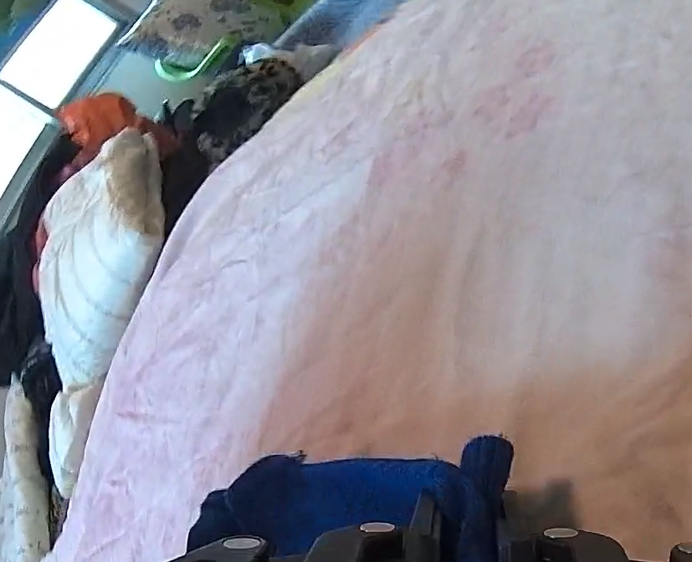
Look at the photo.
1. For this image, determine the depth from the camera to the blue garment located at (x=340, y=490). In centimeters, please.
17.6cm.
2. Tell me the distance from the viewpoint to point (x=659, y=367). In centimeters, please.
Around 14.2cm.
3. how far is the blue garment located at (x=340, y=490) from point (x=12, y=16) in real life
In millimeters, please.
The distance is about 2655mm.
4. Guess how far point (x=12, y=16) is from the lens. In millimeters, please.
It's about 2119mm away.
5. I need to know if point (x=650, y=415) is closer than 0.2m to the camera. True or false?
True.
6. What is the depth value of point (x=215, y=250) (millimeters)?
It's 542mm away.
